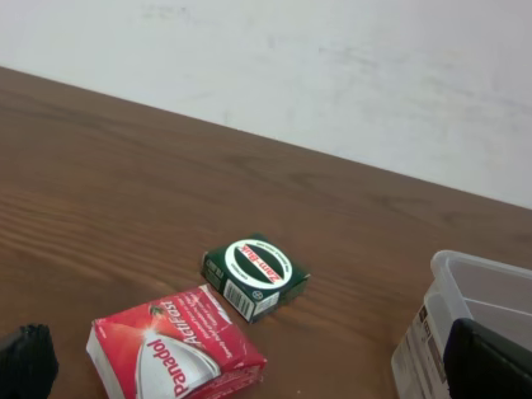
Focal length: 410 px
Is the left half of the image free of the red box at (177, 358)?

no

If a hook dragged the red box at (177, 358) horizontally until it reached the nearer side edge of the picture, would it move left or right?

left

